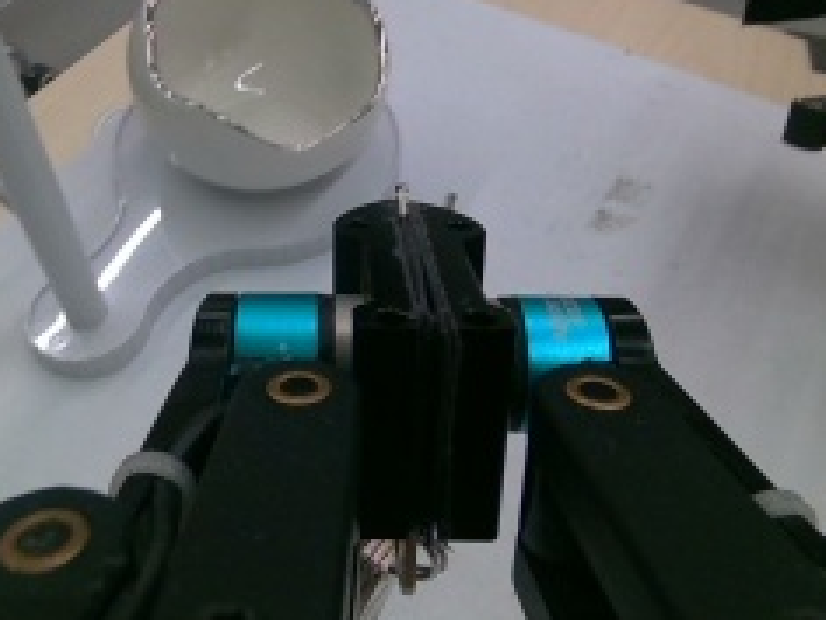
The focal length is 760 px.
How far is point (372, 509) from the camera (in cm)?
8.6
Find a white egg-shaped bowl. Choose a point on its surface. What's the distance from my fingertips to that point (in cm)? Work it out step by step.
Where the fingertips would meet: at (393, 281), depth ≈ 11.4 cm
White egg-shaped bowl: at (267, 71), depth ≈ 44.0 cm
Ahead = object depth - fingertip depth = 44.0 - 11.4 = 32.6 cm
Right of the fingertips ≈ -4.5 cm
Down from the fingertips ≈ -10.0 cm
Straight-line distance = √(ahead² + right² + down²) = √(32.6² + (-4.5)² + (-10.0)²) = 34.4 cm
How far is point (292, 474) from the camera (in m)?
0.060
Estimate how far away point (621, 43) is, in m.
0.564
